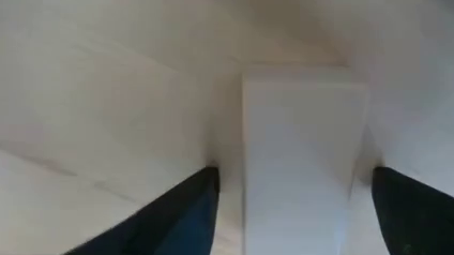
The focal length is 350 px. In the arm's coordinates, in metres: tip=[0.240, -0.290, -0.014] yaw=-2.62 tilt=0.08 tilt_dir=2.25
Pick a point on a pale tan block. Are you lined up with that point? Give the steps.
Pale tan block: pixel (304, 167)
Spot straight below the gripper: (298, 188)
Offset right in the picture ≈ 0.001 m
Offset up in the picture ≈ 0.012 m
Picture right, in the arm's axes = (cos(yaw), sin(yaw)) = (cos(-2.62), sin(-2.62)) = (-0.867, -0.498)
Picture up, in the arm's axes = (-sin(yaw), cos(yaw)) = (0.498, -0.867)
Move = offset right · picture right + offset up · picture up = 0.001 · (-0.867, -0.498) + 0.012 · (0.498, -0.867) = (0.005, -0.011) m
New position = tip + move = (0.240, -0.290) + (0.005, -0.011) = (0.245, -0.301) m
Distance to move = √(0.005² + (-0.011)²) = 0.012 m
Lined up (within 0.02 m)? 0.012 < 0.02, so yes
